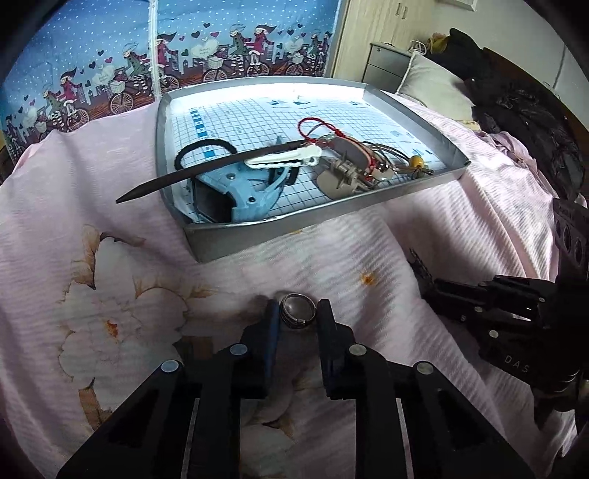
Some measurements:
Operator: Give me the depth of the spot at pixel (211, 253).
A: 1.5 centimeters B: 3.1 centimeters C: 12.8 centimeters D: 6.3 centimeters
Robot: C
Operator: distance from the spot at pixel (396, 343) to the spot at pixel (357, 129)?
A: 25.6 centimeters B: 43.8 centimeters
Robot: A
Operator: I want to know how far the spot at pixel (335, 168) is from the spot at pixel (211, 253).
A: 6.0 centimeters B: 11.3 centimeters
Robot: B
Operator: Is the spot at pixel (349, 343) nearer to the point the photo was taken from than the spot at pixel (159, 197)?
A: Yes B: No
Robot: A
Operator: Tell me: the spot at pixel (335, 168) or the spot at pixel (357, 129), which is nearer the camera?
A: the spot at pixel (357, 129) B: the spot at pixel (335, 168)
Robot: B
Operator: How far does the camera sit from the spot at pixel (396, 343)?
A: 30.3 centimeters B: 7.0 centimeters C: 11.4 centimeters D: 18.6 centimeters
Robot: C
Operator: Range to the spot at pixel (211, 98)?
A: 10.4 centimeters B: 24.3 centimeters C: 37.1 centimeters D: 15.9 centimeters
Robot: B
